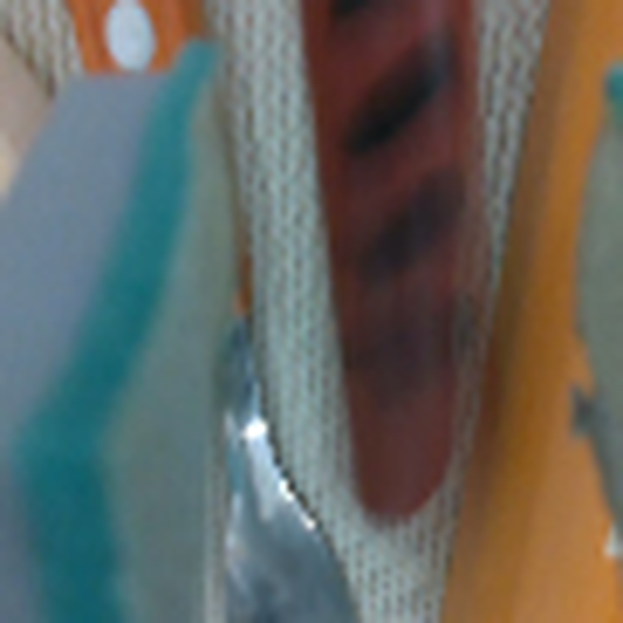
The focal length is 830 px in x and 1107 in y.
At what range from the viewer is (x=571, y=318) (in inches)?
3.99

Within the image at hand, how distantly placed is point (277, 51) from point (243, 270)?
0.080 feet

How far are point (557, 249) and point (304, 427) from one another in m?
0.048

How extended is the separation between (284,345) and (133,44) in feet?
0.132

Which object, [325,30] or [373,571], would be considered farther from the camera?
[373,571]

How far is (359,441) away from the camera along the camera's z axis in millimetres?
116

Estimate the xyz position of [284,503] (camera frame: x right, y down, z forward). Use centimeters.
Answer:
(-0.5, 2.4, 13.7)

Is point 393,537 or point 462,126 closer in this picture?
point 462,126

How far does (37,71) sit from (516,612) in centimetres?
9.0

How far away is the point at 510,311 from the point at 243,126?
0.043 m

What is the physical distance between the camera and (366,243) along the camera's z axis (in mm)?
105

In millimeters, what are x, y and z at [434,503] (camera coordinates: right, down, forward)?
(20, 24, 135)

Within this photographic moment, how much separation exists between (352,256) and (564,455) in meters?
0.033

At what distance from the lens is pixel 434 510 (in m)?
0.136

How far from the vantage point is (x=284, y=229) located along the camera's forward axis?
0.408 ft

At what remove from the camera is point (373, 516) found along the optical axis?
11.9cm

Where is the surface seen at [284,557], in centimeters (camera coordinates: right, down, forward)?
(-0.5, 3.1, 13.9)

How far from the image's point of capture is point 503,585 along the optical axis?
116 millimetres

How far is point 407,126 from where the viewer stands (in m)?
0.099

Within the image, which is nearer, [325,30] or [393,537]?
[325,30]

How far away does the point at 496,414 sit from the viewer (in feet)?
0.380
